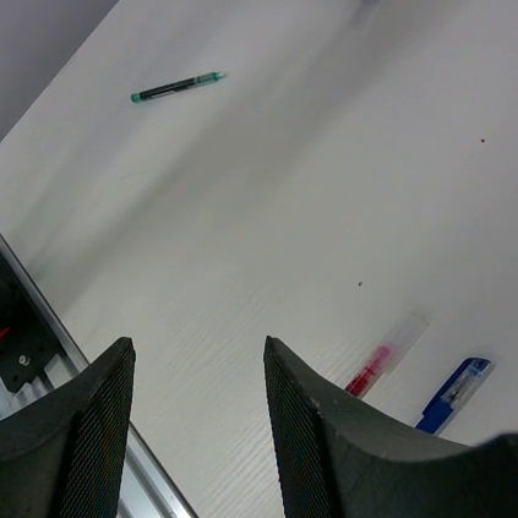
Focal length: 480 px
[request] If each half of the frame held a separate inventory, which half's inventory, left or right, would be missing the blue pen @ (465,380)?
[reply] left
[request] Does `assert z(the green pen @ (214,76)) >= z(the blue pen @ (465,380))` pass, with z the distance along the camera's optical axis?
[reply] yes
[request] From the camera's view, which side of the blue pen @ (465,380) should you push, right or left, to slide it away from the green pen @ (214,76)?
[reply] left
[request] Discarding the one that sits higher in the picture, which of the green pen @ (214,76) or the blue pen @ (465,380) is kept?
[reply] the blue pen
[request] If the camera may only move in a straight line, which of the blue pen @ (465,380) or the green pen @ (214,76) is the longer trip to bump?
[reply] the green pen
